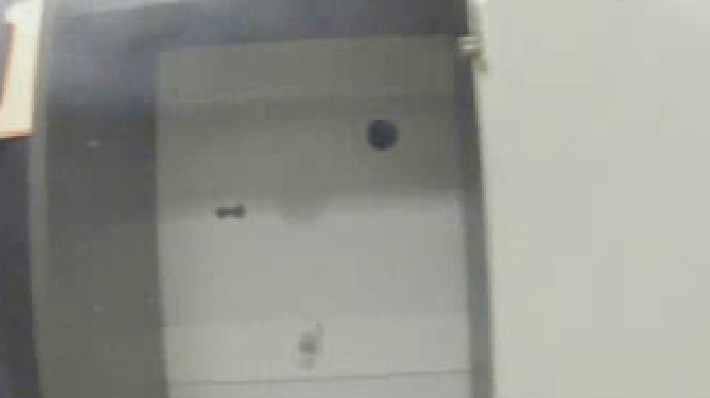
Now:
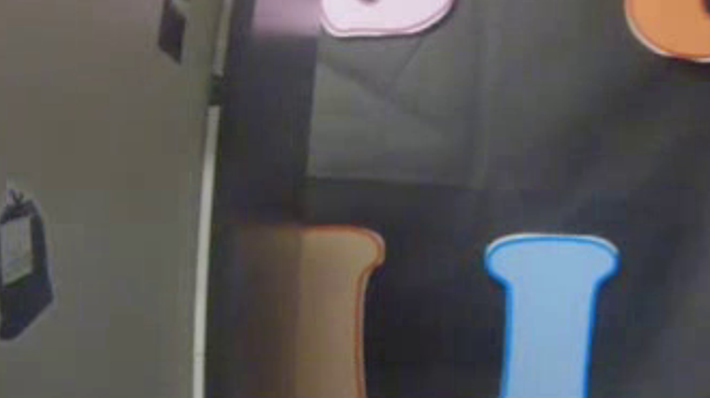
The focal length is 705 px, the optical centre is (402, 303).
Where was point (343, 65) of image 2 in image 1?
hidden
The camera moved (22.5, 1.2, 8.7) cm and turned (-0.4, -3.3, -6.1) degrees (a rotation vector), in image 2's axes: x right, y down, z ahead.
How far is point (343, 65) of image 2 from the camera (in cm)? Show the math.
Match in image 1: hidden, so can't triangulate
Depth ~ 88.4 cm
